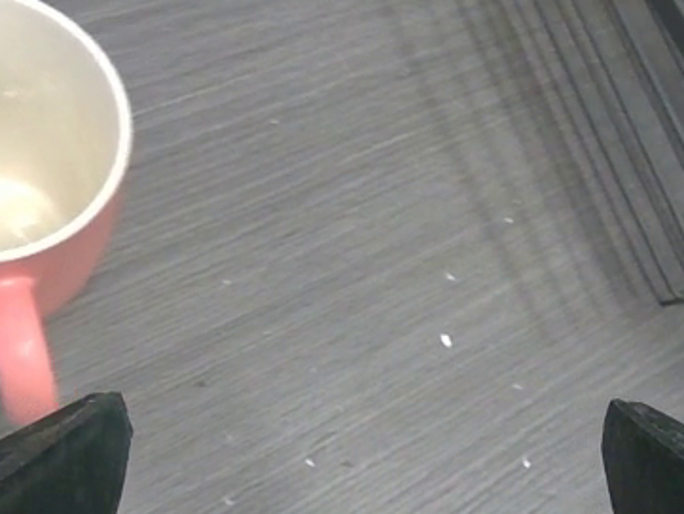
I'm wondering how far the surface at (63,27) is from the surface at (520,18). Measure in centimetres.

Roughly 26.8 centimetres.

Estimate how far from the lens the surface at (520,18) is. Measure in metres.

Roughly 0.431 metres.

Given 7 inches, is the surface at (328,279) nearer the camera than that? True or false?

False.

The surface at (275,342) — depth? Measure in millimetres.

Roughly 327 millimetres.

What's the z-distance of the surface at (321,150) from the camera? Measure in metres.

Roughly 0.365 metres.

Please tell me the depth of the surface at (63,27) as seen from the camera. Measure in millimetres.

Roughly 233 millimetres.

